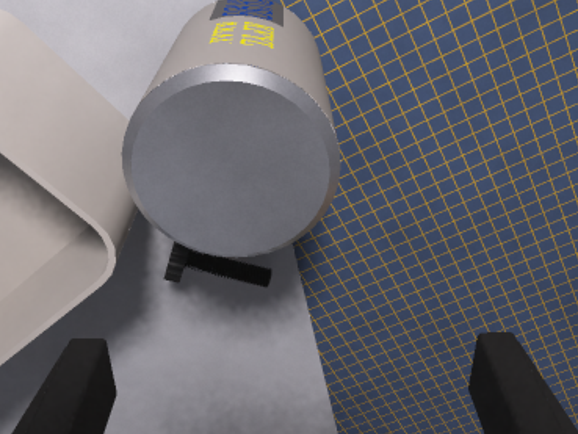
Give me the difference in range between the bolt at (213, 265) and the can at (235, 133), the first being farther. Report lengths in centimeters.
Answer: 14.3
Give me the difference in range between pixel (478, 201) and pixel (13, 146), the first being farther. Report lengths in centimeters.
Answer: 11.5
Give me the difference in range between pixel (567, 226) and pixel (75, 74), the first being farther. Report lengths in centimeters.
Answer: 5.9
Give me the difference in range between pixel (24, 274) and pixel (278, 96), the first being farther. Report lengths in centimeters.
Answer: 17.1
Depth reading at pixel (235, 182) in centimeters?
Answer: 19.3
The bolt at (213, 265) is how far from the can at (235, 133) in centimeters?
Answer: 15.5
Can you estimate how far pixel (75, 74) is from pixel (24, 274) in centimeters?
Answer: 13.5
